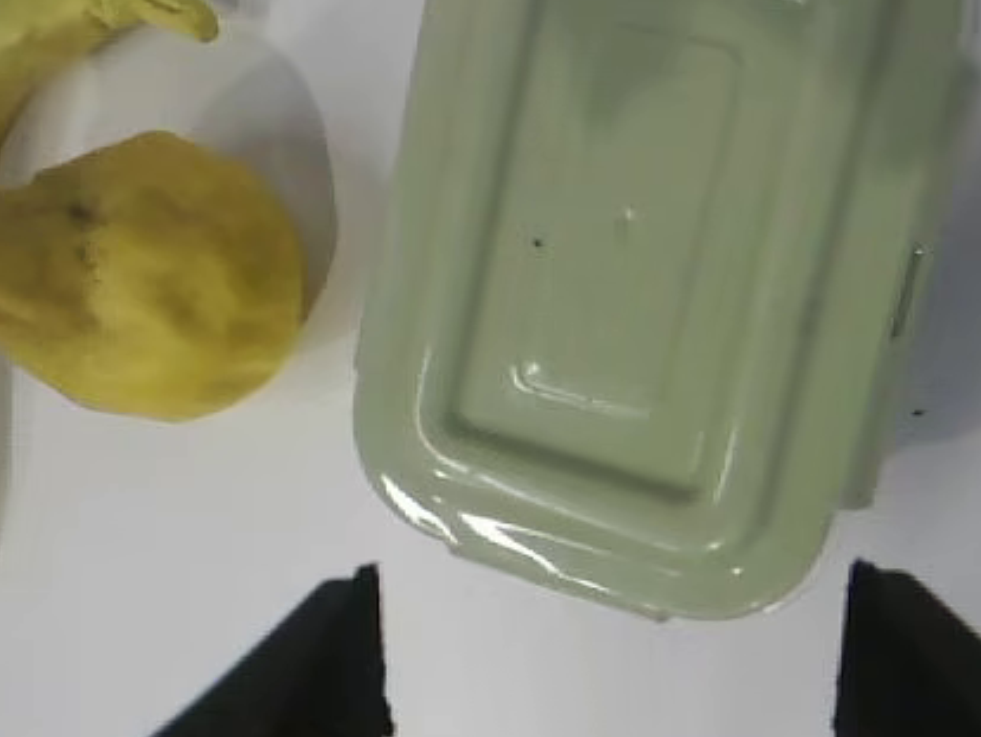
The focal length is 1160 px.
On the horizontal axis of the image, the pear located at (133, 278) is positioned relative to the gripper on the left.
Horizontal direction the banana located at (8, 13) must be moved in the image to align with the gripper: right.
